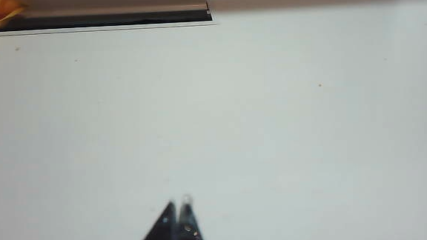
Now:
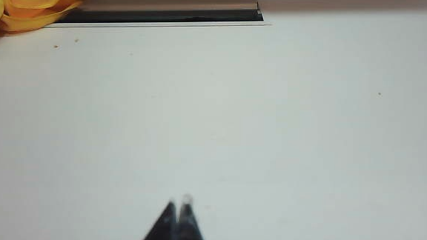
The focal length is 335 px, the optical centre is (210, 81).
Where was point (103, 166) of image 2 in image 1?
[47, 178]
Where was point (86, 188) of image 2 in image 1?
[29, 203]
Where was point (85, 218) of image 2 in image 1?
[28, 234]
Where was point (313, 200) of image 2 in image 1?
[260, 192]
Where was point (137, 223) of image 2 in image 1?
[84, 234]
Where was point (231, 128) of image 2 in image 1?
[181, 129]
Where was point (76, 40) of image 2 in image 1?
[18, 49]
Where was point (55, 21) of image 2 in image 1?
out of view
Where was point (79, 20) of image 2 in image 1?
[22, 27]
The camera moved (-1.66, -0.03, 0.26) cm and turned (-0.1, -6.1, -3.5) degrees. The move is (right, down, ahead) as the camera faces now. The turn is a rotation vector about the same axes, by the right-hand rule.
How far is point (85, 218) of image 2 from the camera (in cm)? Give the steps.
Match in image 1: (28, 234)
Lens distortion: small
Corrected for the turn = (28, 234) rotated by (0.1, 6.1, 3.5) degrees = (64, 216)
Parallax in x = 64 - 85 = -21 px
Pixels from centre = 64 - 210 = -146 px
Depth = (focal length · move right - pixels from centre · move ahead) / parallax = (335 · (-1.66) - (-146) · 0.26) / (-21) = (-556.1 - (-37.96)) / (-21) = -518.14 / (-21) = 24.7 cm
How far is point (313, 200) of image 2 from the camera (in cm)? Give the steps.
Match in image 1: (260, 192)
Lens distortion: small
Corrected for the turn = (260, 192) rotated by (0.1, 6.1, 3.5) degrees = (290, 198)
Parallax in x = 290 - 313 = -23 px
Pixels from centre = 290 - 210 = 80 px
Depth = (focal length · move right - pixels from centre · move ahead) / parallax = (335 · (-1.66) - 80 · 0.26) / (-23) = (-556.1 - 20.8) / (-23) = -576.9 / (-23) = 25.1 cm
